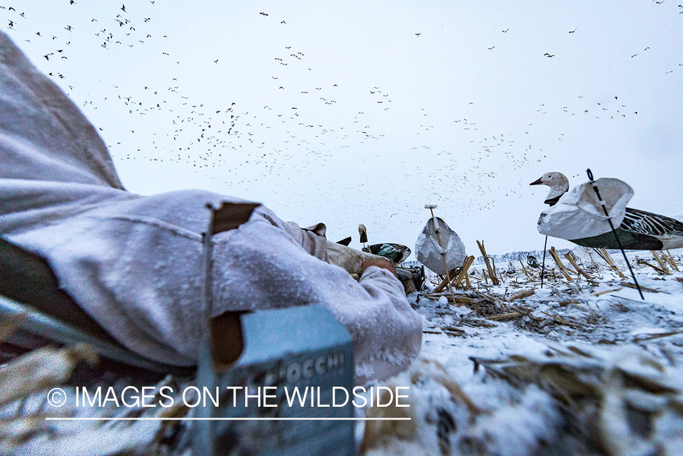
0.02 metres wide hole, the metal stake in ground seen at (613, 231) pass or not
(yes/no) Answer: Yes
